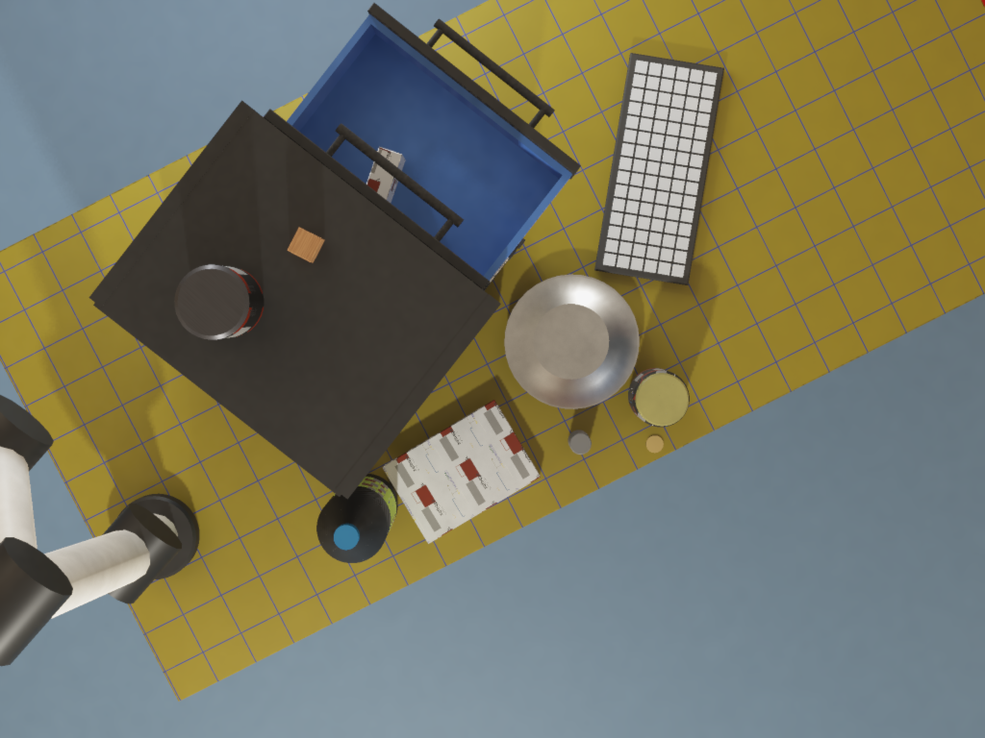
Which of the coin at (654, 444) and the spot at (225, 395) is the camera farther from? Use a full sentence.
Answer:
Between the coin at (654, 444) and the spot at (225, 395), the more distant from the lens is the coin at (654, 444).
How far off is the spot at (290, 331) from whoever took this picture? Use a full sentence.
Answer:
The z-distance from the camera to the spot at (290, 331) is 1.70 m.
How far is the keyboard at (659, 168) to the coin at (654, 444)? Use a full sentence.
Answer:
As the crow flies, the keyboard at (659, 168) to the coin at (654, 444) is 0.38 m.
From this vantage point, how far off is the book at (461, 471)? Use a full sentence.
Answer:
In camera coordinates, the book at (461, 471) has a depth of 2.22 m.
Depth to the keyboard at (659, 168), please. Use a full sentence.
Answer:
The keyboard at (659, 168) appears at a camera distance of 2.21 m.
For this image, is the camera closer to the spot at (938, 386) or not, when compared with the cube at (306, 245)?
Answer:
No
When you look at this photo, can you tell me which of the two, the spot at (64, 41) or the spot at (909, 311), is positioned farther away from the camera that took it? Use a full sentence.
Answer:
Depth comparison of the spot at (64, 41) and the spot at (909, 311): the farther is the spot at (64, 41).
